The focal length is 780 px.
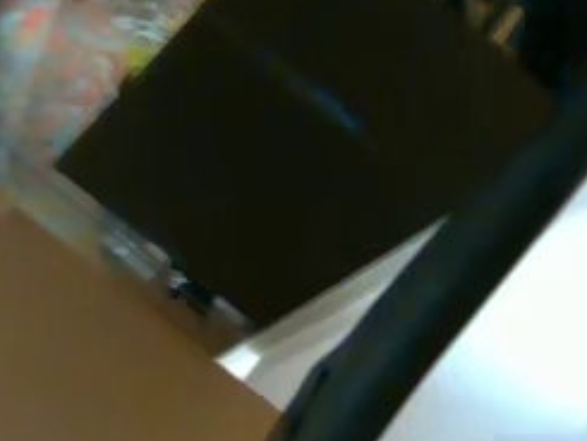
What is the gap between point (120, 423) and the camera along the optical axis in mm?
1000

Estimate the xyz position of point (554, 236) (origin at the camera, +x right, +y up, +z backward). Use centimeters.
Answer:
(20.4, -1.3, -65.5)

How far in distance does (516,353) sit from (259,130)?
0.557 meters

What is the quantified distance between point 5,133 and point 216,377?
1.838 m

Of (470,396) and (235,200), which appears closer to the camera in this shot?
(470,396)

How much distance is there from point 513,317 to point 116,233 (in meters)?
0.614

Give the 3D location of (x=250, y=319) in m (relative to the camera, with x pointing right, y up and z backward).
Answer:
(-0.064, -0.140, -1.094)

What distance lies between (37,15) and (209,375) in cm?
205.9

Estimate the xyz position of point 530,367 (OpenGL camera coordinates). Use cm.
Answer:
(22.6, -14.4, -78.9)

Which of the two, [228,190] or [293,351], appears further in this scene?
[228,190]

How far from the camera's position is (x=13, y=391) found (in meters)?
0.951

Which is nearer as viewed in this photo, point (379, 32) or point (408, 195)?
point (408, 195)

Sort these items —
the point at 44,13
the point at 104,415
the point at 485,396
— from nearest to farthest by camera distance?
1. the point at 485,396
2. the point at 104,415
3. the point at 44,13

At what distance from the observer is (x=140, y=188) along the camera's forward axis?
1118 millimetres

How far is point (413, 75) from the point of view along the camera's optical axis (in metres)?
1.330

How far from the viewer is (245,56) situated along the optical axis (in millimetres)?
1249

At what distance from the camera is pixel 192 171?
3.744 ft

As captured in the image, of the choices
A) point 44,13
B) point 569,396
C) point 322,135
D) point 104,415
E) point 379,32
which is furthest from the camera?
point 44,13

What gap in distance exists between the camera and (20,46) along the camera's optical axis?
2.745 meters

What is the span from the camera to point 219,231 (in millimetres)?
1117

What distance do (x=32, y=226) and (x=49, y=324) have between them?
0.489 feet

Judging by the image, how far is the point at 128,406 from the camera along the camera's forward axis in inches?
40.03

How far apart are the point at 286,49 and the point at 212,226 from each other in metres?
0.343
